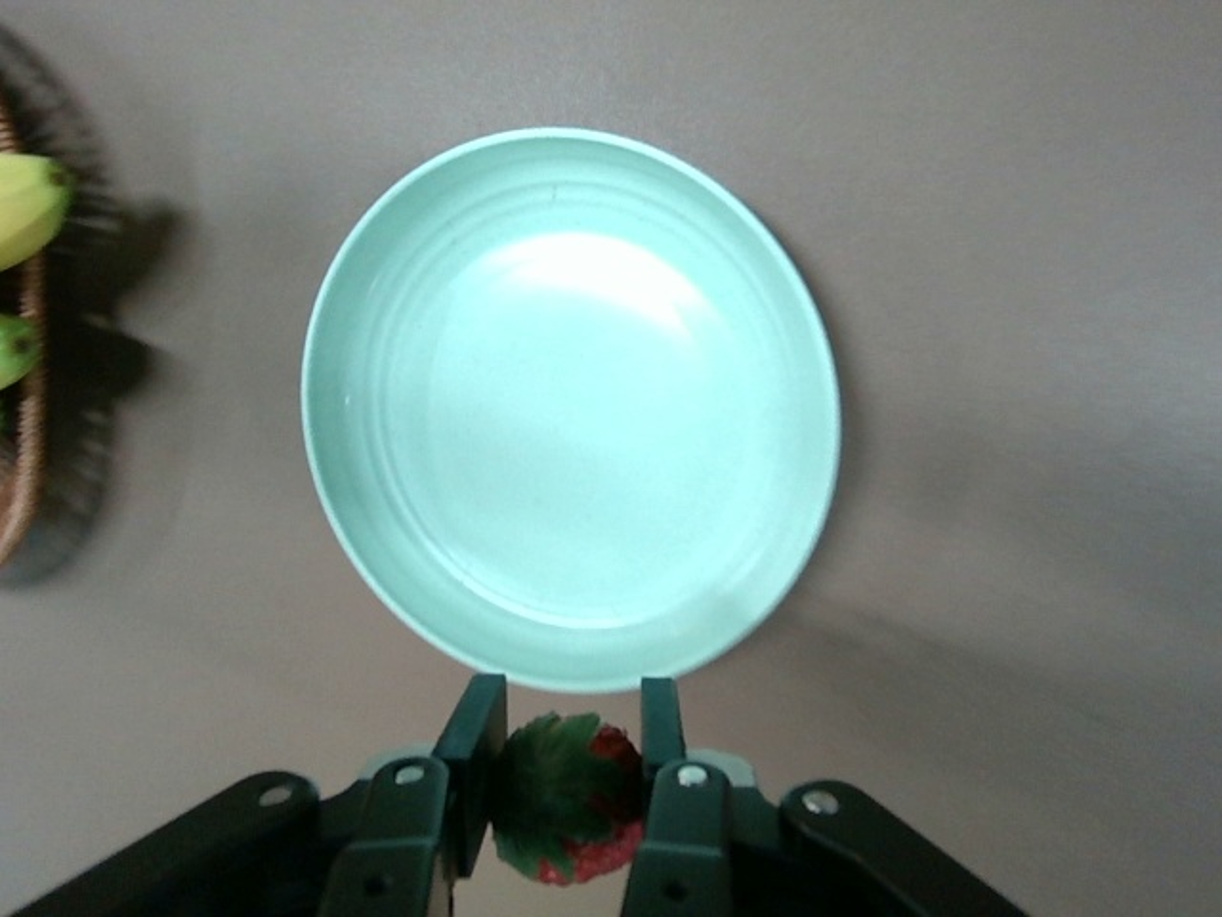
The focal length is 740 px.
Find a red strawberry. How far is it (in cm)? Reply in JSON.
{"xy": [566, 774], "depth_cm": 13.8}
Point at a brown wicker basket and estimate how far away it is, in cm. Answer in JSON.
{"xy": [23, 453], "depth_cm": 31.6}
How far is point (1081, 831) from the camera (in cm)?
26.4
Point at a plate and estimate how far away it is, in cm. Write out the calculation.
Position in the image: (569, 405)
Edges: (570, 130), (570, 690)
Apparent size = 690 - 130 = 560 px
Physical size ≈ 19.6 cm
Distance from the camera = focal length * physical size / apparent size = 740 * 19.6 / 560 = 25.9 cm
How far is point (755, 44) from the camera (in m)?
0.240
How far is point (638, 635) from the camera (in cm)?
28.0
